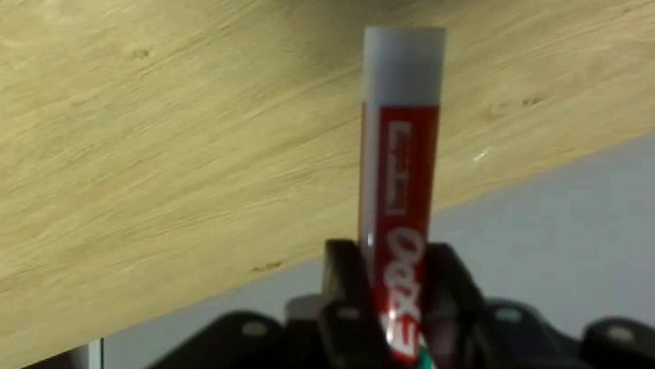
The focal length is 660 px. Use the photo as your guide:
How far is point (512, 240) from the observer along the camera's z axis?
24.07 inches

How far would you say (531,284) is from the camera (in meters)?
0.609

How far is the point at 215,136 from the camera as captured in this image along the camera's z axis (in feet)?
1.335

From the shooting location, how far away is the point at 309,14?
348 millimetres

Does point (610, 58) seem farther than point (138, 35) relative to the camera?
Yes

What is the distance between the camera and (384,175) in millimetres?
154

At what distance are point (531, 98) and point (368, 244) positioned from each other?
1.009 feet

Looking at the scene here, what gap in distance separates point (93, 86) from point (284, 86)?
107 millimetres

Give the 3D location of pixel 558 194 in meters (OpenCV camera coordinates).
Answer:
(0.198, 0.010, 0.601)

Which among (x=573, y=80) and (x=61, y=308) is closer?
(x=573, y=80)

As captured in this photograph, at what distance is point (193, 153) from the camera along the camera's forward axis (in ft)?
1.362

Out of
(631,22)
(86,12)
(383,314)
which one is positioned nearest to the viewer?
(383,314)

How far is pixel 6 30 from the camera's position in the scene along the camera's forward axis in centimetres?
31.4

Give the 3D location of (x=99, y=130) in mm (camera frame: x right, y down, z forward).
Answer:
(-135, -32, 382)

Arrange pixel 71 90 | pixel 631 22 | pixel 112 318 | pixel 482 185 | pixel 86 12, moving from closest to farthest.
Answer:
pixel 86 12, pixel 71 90, pixel 631 22, pixel 482 185, pixel 112 318

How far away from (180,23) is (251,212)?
179mm

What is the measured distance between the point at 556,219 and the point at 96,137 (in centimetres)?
40.6

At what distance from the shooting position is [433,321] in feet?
0.507

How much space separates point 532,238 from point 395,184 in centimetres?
48.6

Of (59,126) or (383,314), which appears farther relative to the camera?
(59,126)

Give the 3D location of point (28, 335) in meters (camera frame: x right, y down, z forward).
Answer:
(-0.272, 0.137, 0.573)

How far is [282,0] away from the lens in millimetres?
337

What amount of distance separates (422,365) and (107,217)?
0.342 meters
